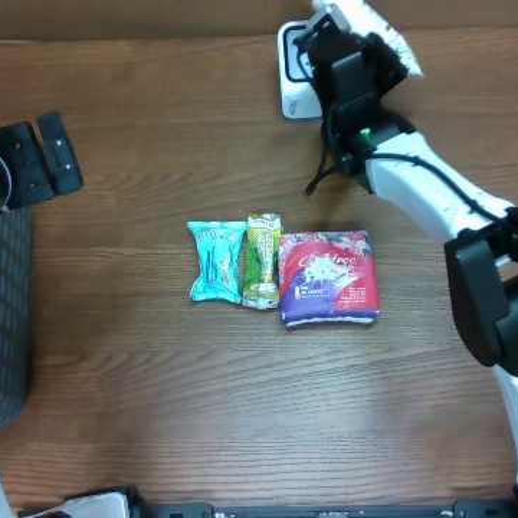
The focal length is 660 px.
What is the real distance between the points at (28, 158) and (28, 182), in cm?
1.9
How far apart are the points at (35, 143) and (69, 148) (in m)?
0.032
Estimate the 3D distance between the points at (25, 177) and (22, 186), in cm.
0.8
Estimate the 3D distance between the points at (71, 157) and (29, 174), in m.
0.038
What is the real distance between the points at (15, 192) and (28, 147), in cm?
3.8
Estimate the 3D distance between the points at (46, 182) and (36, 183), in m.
0.008
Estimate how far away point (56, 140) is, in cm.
55.3
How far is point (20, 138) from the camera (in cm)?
53.0
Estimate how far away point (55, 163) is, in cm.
55.8
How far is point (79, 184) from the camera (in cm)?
56.5
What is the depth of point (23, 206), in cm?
54.5
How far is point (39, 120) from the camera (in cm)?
55.3
